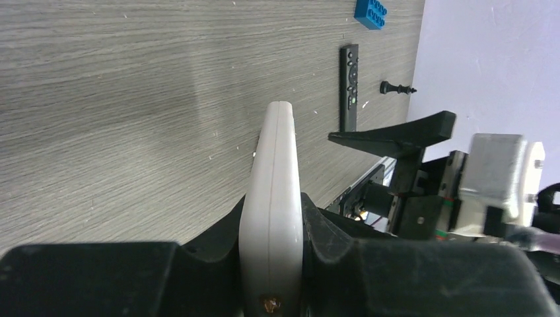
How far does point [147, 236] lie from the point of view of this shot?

The distance from the camera to point [147, 236] comes out to 23.4 centimeters.

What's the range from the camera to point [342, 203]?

Seen from the camera, point [342, 203] lies at a depth of 53.0 centimeters.

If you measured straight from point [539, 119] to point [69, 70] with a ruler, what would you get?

The real-world distance between point [539, 119] and point [69, 70] is approximately 82.1 centimeters.

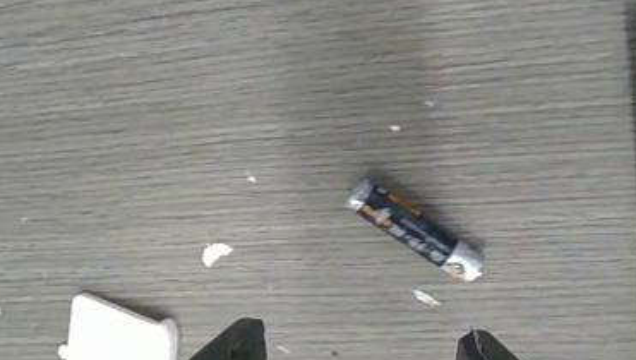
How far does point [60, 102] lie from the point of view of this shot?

The distance from the camera to point [60, 102] comes out to 22.8 centimeters.

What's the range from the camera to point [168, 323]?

Seen from the camera, point [168, 323] lies at a depth of 23.8 centimeters.

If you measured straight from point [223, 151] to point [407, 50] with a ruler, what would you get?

The real-world distance between point [223, 151] and point [407, 50] is approximately 6.1 centimeters.

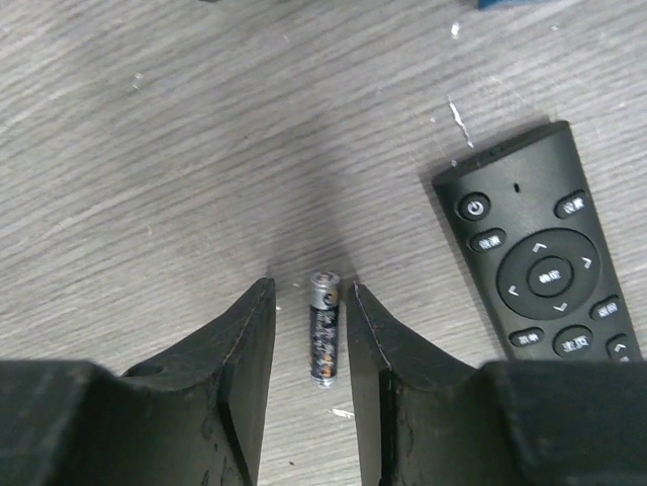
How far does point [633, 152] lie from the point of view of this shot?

The distance from the camera to point [633, 152] comes out to 12.9 centimeters.

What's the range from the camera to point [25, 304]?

Seen from the camera, point [25, 304] lies at a depth of 16.2 centimeters.

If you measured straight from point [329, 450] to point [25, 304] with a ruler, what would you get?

The real-world distance between point [329, 450] and point [25, 304] is approximately 13.1 centimeters.

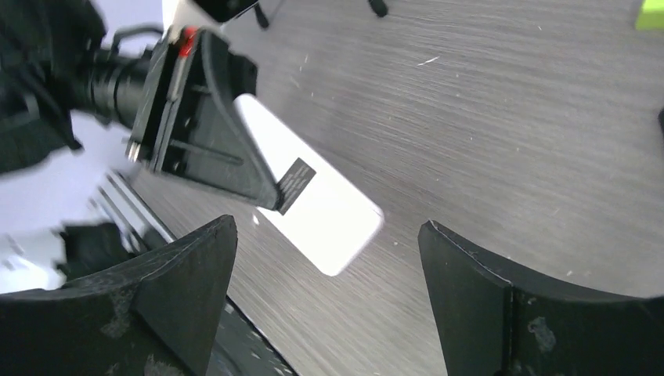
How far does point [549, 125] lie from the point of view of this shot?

The distance from the camera to point [549, 125] comes out to 31.0 centimeters.

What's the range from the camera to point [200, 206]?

Seen from the camera, point [200, 206] lies at a depth of 51.5 centimeters.

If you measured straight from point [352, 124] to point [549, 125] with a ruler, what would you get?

The real-world distance between point [352, 124] and point [549, 125] is approximately 20.8 centimeters.

